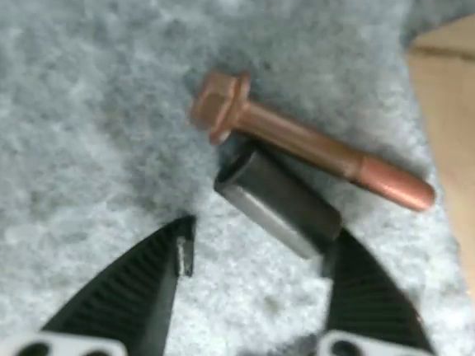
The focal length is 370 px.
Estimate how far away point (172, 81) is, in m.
0.091
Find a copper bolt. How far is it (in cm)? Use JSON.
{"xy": [310, 146], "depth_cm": 9.2}
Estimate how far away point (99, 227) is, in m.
0.109
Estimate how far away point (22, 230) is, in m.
0.110
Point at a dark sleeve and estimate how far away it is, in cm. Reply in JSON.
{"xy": [277, 199], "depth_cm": 9.5}
